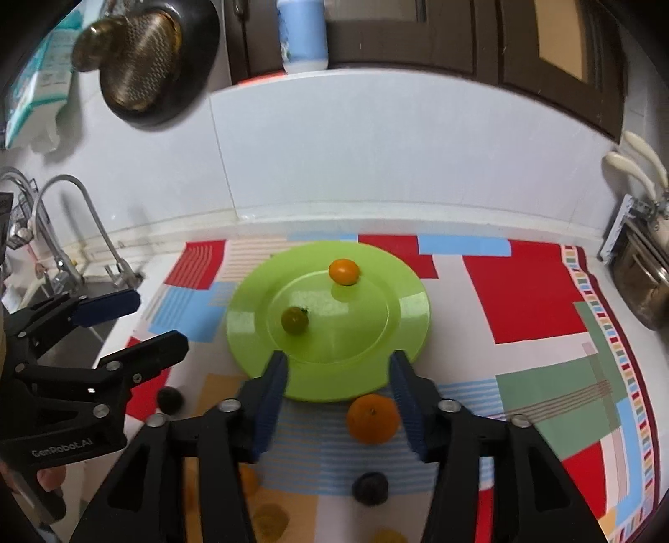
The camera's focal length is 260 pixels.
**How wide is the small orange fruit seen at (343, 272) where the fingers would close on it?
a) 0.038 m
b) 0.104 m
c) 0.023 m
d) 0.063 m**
a

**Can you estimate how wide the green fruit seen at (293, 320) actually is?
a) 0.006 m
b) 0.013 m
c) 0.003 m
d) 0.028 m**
d

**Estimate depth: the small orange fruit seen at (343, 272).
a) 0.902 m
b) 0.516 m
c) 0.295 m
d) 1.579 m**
c

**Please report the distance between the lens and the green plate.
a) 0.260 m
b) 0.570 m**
a

